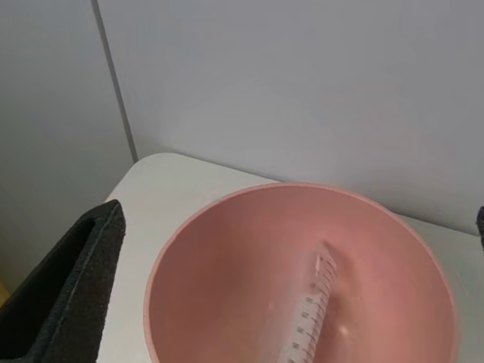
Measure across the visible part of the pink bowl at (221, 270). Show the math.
Real size ≈ 14.5 cm
Edges: (145, 324), (456, 324)
Apparent size = 456 − 145 = 311 px
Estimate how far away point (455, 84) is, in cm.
26.5
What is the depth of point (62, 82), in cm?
37.3
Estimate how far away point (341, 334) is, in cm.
28.5
